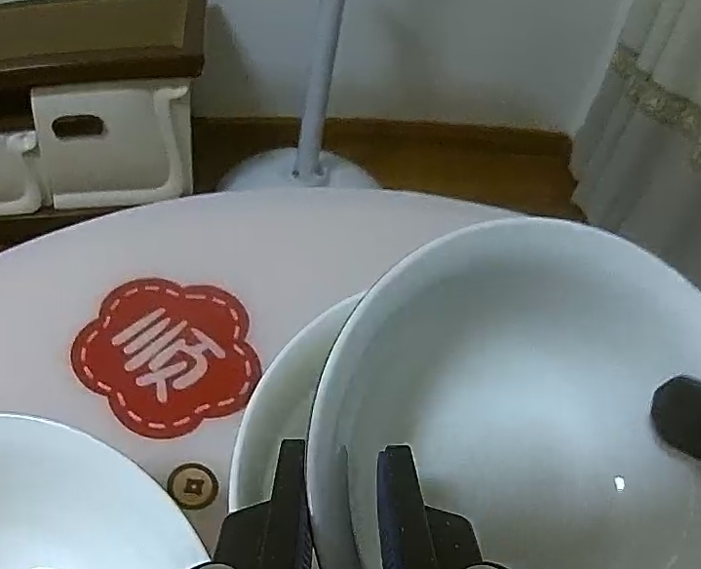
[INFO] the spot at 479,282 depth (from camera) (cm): 15
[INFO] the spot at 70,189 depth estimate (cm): 106
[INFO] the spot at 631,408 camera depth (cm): 16
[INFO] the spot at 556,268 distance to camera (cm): 16
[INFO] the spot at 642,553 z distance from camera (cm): 14
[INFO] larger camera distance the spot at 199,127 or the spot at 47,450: spot at 199,127
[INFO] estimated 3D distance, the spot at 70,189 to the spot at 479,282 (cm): 109
